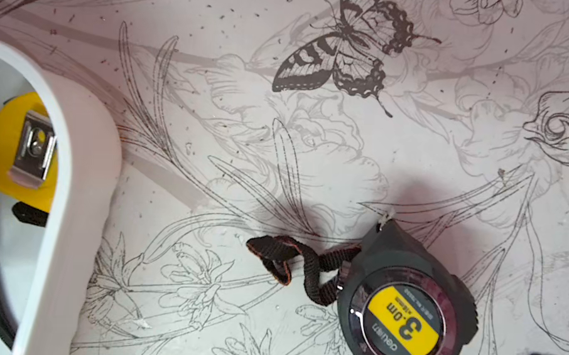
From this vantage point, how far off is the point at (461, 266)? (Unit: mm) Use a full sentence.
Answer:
From the lens, the point at (461, 266) is about 224 mm away.
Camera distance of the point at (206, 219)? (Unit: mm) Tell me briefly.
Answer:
The point at (206, 219) sits 244 mm from the camera.
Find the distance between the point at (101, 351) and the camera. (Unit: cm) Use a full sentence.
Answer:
The z-distance from the camera to the point at (101, 351) is 26.0 cm.
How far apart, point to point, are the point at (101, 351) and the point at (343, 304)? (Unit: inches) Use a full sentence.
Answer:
The direct distance between the point at (101, 351) and the point at (343, 304) works out to 5.8 in.
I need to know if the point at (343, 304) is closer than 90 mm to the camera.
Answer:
No
